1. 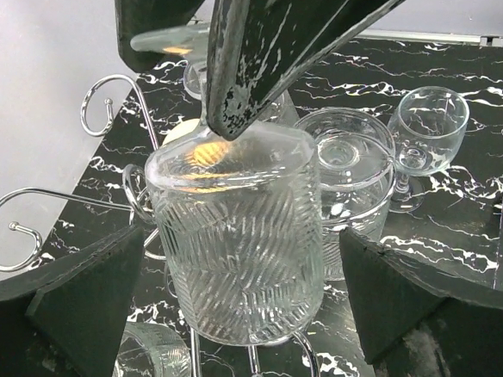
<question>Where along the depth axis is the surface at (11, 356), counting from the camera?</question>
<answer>Roughly 6.4 cm</answer>
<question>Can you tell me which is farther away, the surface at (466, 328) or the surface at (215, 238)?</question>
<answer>The surface at (215, 238)</answer>
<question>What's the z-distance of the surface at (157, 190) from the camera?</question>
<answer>Roughly 11.6 cm</answer>
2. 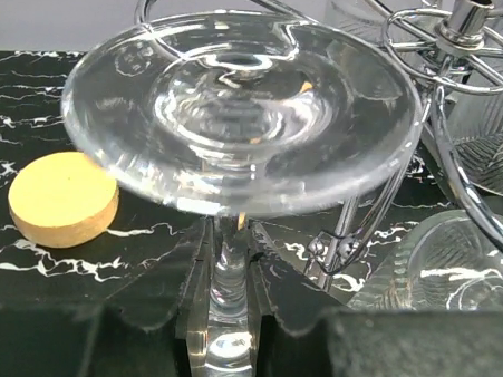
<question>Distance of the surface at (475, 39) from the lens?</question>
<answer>Roughly 17.0 cm</answer>
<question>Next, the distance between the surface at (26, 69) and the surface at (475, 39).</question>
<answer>Roughly 62.0 cm</answer>
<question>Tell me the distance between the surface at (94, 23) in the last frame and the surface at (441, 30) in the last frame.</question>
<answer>Roughly 66.5 cm</answer>
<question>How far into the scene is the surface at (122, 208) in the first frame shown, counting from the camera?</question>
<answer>Roughly 58.4 cm</answer>
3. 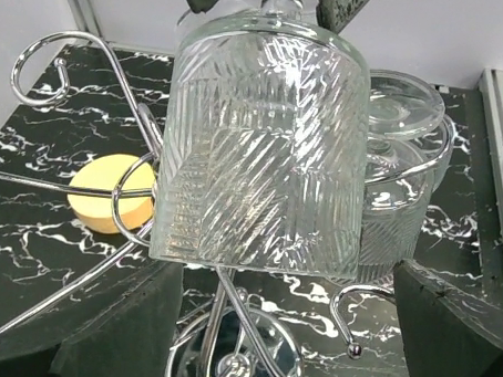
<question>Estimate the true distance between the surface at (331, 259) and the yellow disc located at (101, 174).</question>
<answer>Roughly 50.8 cm</answer>
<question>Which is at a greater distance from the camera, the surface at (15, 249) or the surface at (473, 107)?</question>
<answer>The surface at (473, 107)</answer>
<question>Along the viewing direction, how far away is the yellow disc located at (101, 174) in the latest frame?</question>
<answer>Roughly 57.8 cm</answer>
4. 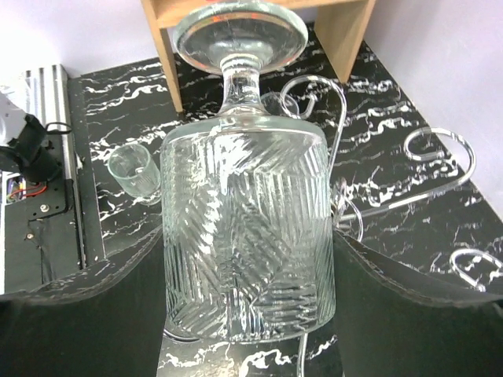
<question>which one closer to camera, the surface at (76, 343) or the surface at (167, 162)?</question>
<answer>The surface at (76, 343)</answer>
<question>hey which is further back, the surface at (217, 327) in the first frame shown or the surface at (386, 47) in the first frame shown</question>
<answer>The surface at (386, 47) in the first frame shown</answer>
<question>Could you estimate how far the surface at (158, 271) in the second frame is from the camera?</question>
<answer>Roughly 9.7 cm</answer>
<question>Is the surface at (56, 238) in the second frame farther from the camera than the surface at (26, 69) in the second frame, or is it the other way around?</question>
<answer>The surface at (26, 69) in the second frame</answer>
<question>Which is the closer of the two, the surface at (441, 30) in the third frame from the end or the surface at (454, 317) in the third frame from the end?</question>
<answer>The surface at (454, 317) in the third frame from the end</answer>
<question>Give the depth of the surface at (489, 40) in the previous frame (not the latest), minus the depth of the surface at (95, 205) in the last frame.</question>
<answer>12.2 cm</answer>
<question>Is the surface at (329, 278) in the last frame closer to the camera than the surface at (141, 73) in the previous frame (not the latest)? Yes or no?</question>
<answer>Yes</answer>
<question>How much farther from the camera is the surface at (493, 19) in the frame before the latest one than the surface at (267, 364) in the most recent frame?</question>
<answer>21.5 cm</answer>
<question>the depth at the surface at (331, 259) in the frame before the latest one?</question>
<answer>Roughly 11.8 cm</answer>
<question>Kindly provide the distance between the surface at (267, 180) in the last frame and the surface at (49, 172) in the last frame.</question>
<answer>Roughly 61.4 cm</answer>
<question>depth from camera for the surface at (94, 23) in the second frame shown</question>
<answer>Roughly 70.6 cm</answer>
